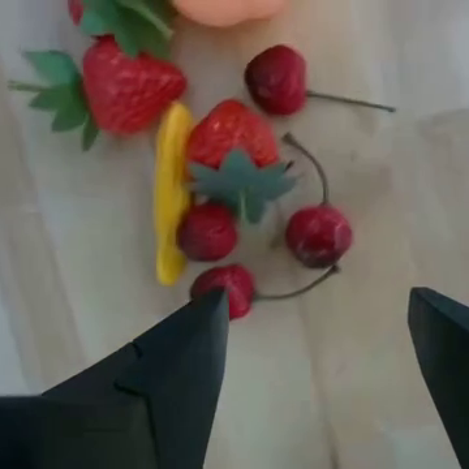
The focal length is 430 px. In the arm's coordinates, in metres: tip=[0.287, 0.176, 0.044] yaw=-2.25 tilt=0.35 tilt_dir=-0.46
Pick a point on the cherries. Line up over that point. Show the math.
Cherries: at (318, 237)
Going straight down, the gripper lands at: (328, 278)
Gap right in the image ≈ -0.004 m
Gap up in the image ≈ 0.016 m
Image right, in the arm's axes = (cos(yaw), sin(yaw)) = (cos(-2.25), sin(-2.25)) = (-0.628, -0.778)
Image up, in the arm's axes = (-sin(yaw), cos(yaw)) = (0.778, -0.628)
Move = gap right × image right + gap up × image up = -0.004 × (-0.628, -0.778) + 0.016 × (0.778, -0.628) = (0.015, -0.007) m
Goal = tip + move = (0.287, 0.176) + (0.015, -0.007) = (0.302, 0.169) m
Distance to move = √(0.015² + (-0.007)²) = 0.017 m
Lined up already (within 0.02 m)? 0.017 < 0.02, so yes
